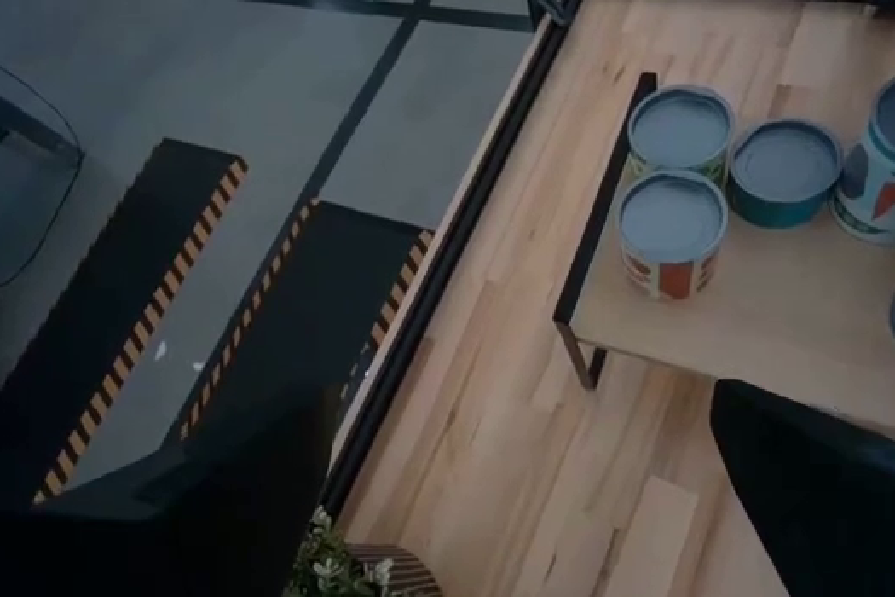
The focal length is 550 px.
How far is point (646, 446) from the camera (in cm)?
47.8
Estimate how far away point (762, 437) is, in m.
0.091
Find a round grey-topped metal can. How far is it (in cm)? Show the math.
Location: (681, 121)
Opposite edges: (628, 125), (729, 138)
Size in pixels = sqrt((729 - 628)**2 + (138 - 125)**2) = 102 px
Physical size ~ 6.4 cm
Distance from the camera = focal length * physical size / size in pixels = 550 * 6.4 / 102 = 34.5 cm
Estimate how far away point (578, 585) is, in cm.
45.3
